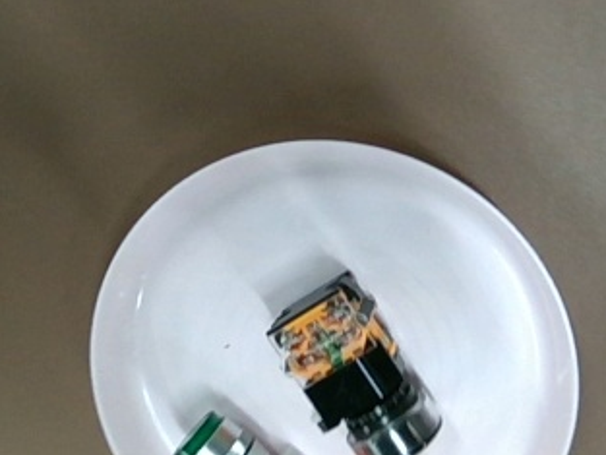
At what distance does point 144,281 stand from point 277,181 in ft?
0.219

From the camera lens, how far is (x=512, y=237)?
0.261 metres

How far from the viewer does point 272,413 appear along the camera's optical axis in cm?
30.0

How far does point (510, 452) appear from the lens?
0.285 m

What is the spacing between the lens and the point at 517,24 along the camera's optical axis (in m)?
0.257

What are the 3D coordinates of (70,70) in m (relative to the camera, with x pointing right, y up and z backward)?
(-0.090, 0.061, -0.288)

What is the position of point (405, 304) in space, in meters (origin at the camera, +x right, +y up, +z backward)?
(0.038, -0.029, -0.280)

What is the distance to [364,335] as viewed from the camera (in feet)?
0.872

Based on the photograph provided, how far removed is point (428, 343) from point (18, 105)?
184 mm

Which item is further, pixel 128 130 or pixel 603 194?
pixel 128 130

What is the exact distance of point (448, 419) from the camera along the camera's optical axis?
0.945 feet

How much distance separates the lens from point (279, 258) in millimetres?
283

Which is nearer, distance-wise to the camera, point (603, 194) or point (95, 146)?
point (603, 194)

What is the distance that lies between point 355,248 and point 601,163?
93 millimetres

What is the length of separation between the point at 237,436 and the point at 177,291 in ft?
0.201

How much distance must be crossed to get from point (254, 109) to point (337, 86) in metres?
0.032

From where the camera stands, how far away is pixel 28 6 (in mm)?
285

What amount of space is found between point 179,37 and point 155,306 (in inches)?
4.09

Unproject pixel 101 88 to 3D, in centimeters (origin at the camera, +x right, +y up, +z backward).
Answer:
(-7.7, 5.4, -28.8)

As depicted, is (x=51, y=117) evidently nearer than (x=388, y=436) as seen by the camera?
No

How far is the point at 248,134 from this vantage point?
28.2 cm
